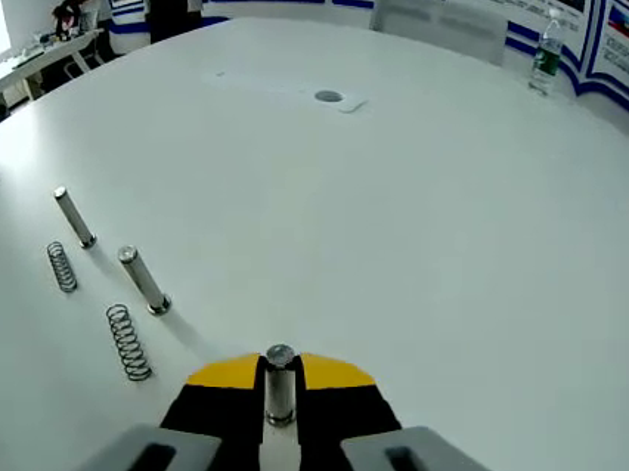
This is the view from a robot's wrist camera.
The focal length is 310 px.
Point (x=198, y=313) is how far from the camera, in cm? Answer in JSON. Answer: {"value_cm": 18.5}
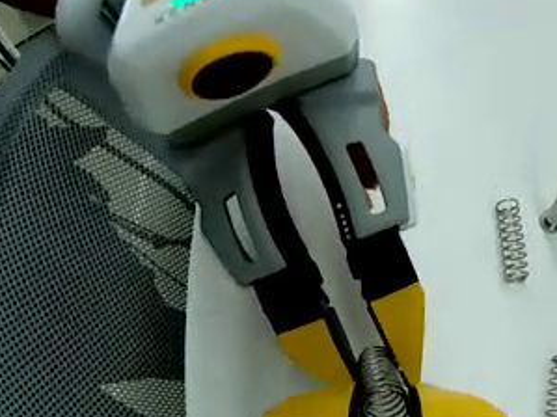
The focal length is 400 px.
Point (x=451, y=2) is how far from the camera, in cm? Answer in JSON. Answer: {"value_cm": 34.9}
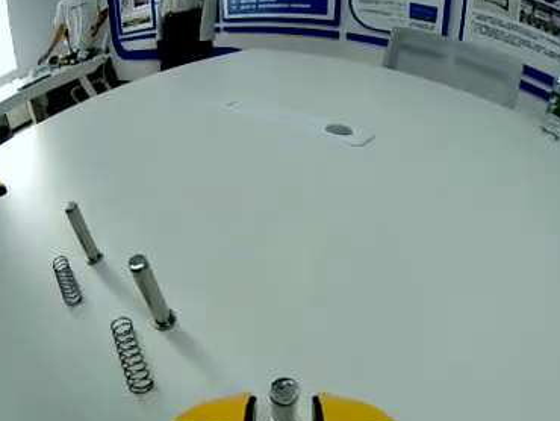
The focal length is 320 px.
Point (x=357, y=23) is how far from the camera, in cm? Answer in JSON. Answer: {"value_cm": 186.6}
